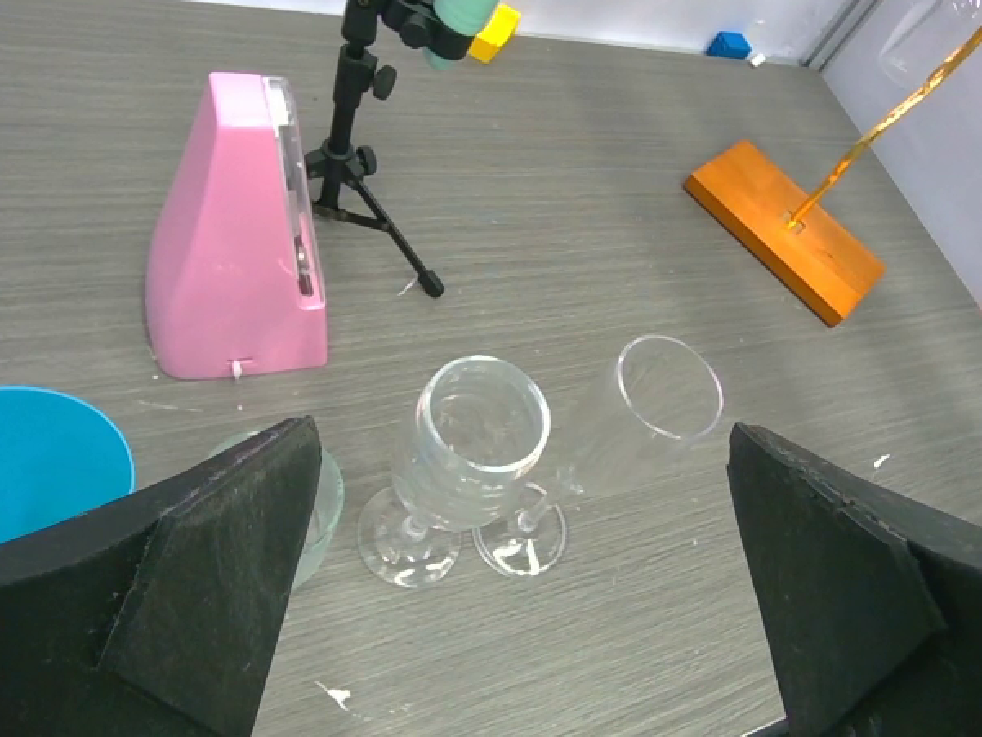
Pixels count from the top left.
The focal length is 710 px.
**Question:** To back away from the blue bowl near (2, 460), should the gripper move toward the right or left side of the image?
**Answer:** Right

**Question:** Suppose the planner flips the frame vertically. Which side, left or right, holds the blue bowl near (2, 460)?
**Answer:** Left

